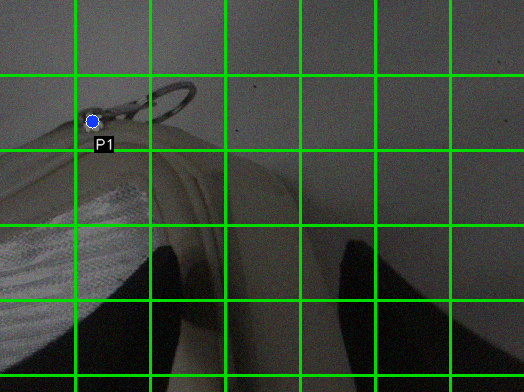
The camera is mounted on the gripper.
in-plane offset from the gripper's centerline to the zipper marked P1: left 4.9 centimetres, up 3.5 centimetres
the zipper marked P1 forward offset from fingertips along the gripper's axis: 3.3 centimetres
